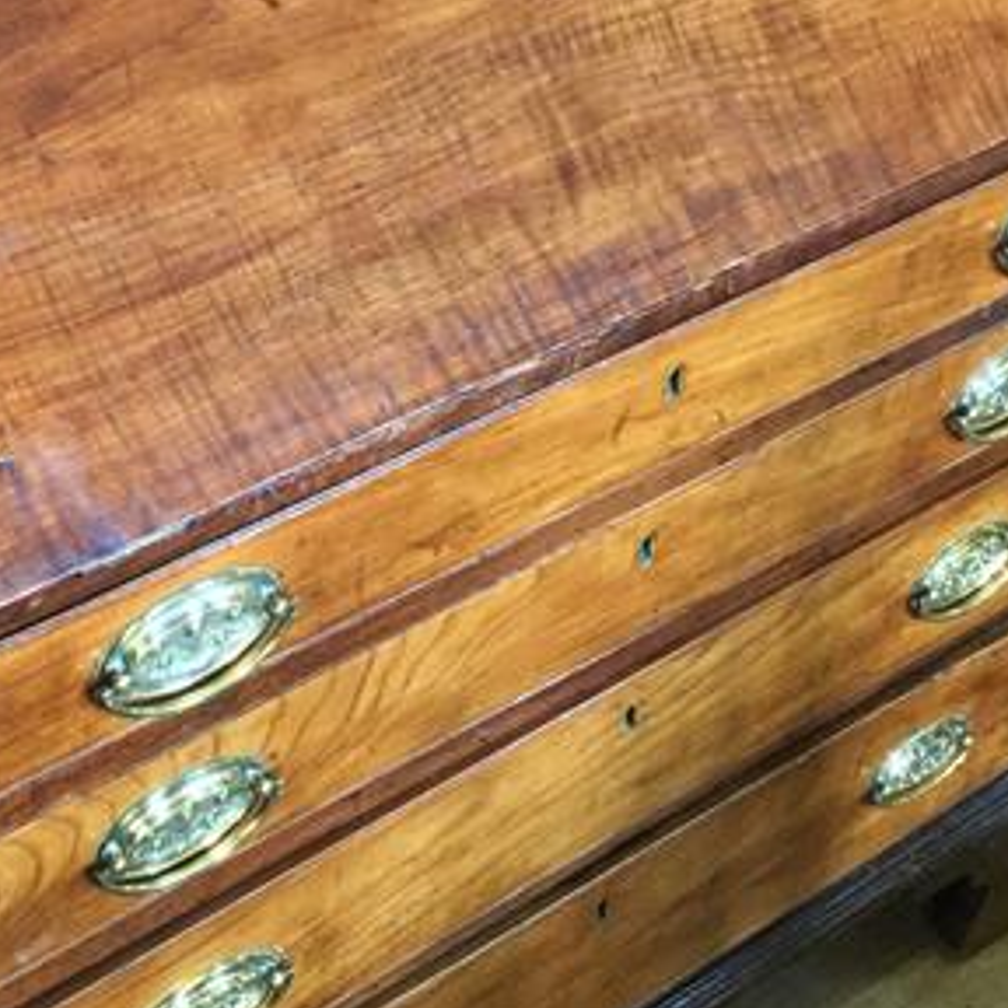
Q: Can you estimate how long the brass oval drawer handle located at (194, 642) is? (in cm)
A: ~10.3cm
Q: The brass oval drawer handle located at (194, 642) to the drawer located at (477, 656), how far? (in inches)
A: ~8.9in
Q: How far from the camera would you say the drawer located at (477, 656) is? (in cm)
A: ~182.2cm
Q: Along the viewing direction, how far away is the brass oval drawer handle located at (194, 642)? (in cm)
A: ~164.4cm
